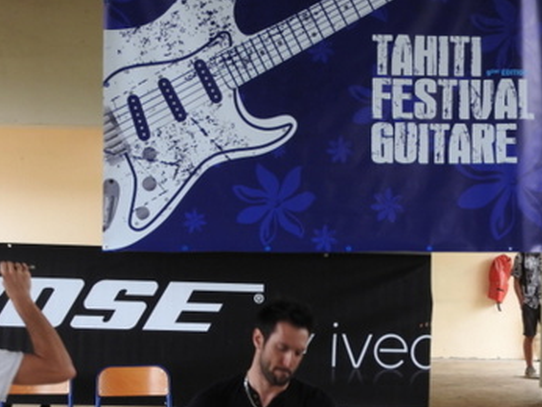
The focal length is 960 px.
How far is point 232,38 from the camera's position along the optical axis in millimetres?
6700

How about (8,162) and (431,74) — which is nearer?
(431,74)

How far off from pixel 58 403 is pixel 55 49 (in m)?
4.68

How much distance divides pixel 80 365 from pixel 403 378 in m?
2.42

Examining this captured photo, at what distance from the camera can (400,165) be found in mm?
6782

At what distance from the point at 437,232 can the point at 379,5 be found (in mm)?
1621

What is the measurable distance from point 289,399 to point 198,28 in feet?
11.8

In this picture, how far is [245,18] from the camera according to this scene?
6.70 meters

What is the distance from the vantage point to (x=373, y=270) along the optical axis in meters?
7.23

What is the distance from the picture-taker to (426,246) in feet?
22.3

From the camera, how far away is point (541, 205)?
681 centimetres

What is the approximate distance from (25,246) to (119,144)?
1097mm

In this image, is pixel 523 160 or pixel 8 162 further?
pixel 8 162

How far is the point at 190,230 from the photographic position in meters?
6.68

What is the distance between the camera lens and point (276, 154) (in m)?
6.71

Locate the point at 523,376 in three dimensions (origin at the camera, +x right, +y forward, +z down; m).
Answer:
(3.31, 12.51, 2.27)

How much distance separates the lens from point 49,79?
33.8 ft

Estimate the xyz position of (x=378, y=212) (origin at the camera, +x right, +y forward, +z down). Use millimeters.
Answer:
(751, 6773, 64)

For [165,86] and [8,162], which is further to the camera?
[8,162]

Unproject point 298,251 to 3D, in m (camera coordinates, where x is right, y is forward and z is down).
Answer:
(0.19, 6.74, 0.34)

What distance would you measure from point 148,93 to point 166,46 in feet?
1.12
